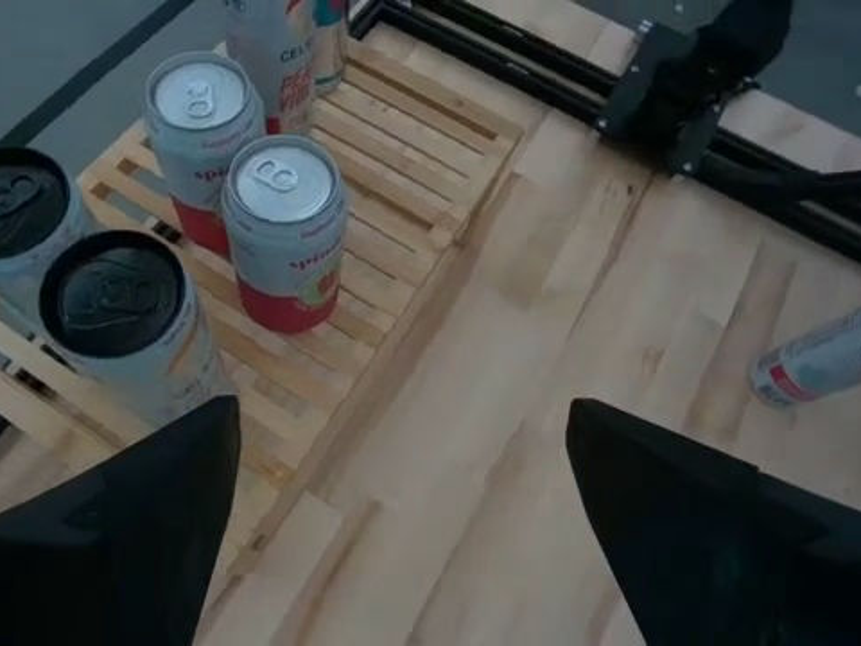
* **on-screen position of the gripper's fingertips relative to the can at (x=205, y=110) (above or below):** Below.
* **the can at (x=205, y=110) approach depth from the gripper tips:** 0.23 m.
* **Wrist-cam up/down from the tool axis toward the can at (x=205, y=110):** Up.
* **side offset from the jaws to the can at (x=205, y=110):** Left by 0.09 m.
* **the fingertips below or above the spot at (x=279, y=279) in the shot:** Below.
